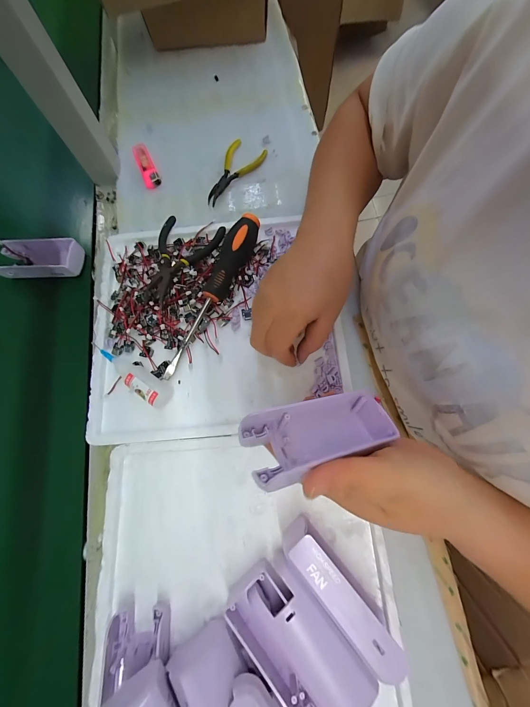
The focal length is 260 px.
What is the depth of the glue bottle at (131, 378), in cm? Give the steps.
Edge pixels: (99, 349), (171, 395)
Physical span across the view: about 9.0 cm
Apparent span = sqrt((171 - 99)^2 + (395 - 349)^2) = 85 px
Distance = focal length * physical span / apparent span = 260 * 9.0 / 85 = 27.5 cm
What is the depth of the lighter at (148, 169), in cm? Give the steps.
Edge pixels: (137, 144), (155, 188)
Physical span across the view: about 6.9 cm
Apparent span = sqrt((155 - 137)^2 + (188 - 144)^2) = 48 px
Distance = focal length * physical span / apparent span = 260 * 6.9 / 48 = 37.4 cm
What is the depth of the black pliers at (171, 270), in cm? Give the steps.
Edge pixels: (225, 228), (158, 299)
Physical span across the view: about 11.4 cm
Apparent span = sqrt((225 - 158)^2 + (299 - 228)^2) = 98 px
Distance = focal length * physical span / apparent span = 260 * 11.4 / 98 = 30.2 cm
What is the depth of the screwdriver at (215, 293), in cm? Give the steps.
Edge pixels: (252, 213), (168, 379)
Physical span across the view: about 20.3 cm
Apparent span = sqrt((252 - 168)^2 + (379 - 213)^2) = 186 px
Distance = focal length * physical span / apparent span = 260 * 20.3 / 186 = 28.4 cm
